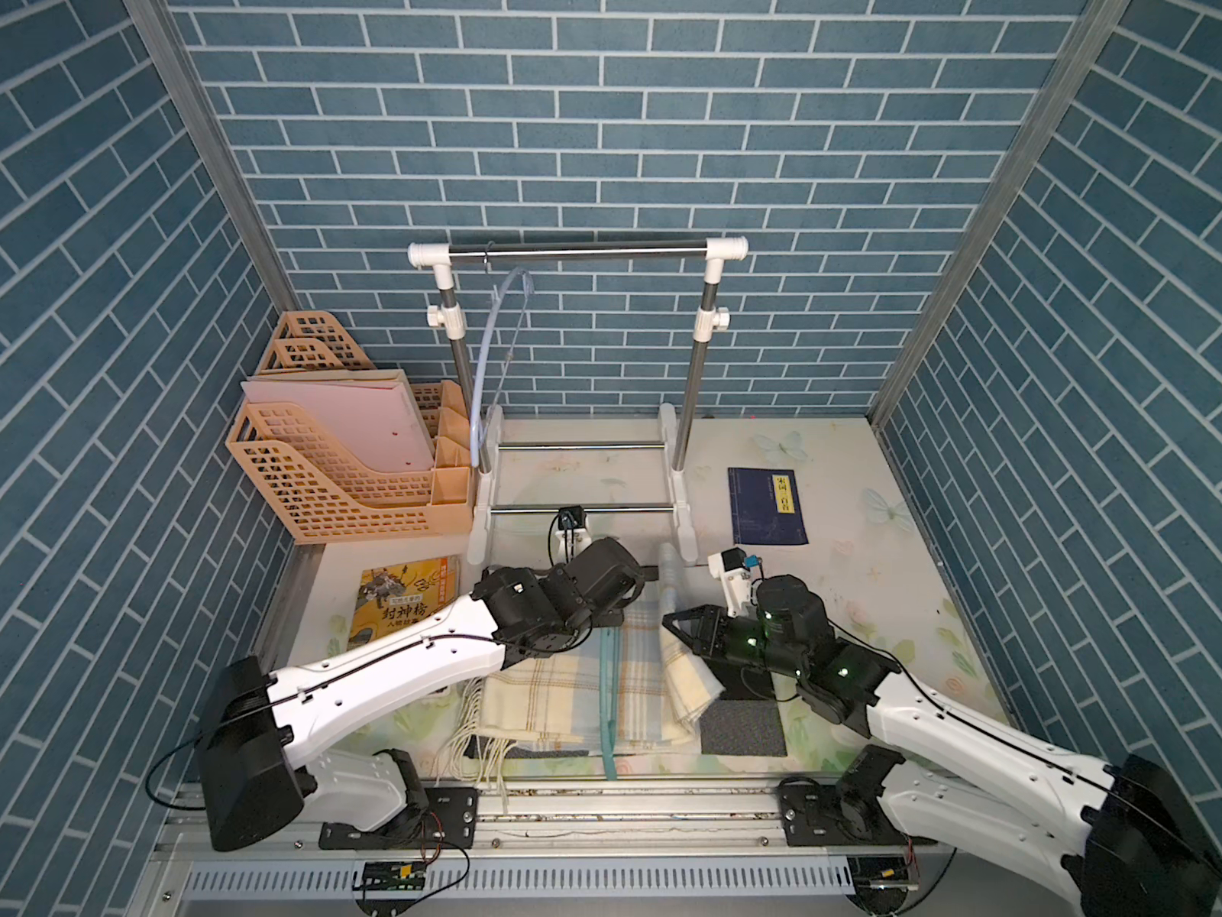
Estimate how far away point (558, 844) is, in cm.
74.4
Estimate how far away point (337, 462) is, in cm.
98.3
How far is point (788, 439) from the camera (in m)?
1.212
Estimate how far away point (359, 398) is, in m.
0.869
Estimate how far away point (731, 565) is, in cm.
74.7
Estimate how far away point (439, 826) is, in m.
0.742
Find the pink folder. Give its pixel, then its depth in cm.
(376, 426), 92.0 cm
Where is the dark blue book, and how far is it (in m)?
(767, 505), 1.086 m
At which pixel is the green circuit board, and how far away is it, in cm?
(377, 876), 73.2 cm
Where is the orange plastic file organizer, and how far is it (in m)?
(315, 492), 0.917 m
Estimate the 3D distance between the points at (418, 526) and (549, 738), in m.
0.433
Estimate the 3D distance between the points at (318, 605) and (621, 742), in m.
0.553
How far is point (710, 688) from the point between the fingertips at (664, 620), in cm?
10.7
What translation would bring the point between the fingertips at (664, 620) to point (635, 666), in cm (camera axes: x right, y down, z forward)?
-3.5, 9.1, 7.2
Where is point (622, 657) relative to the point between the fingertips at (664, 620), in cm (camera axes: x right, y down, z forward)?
-5.4, 8.2, 8.6
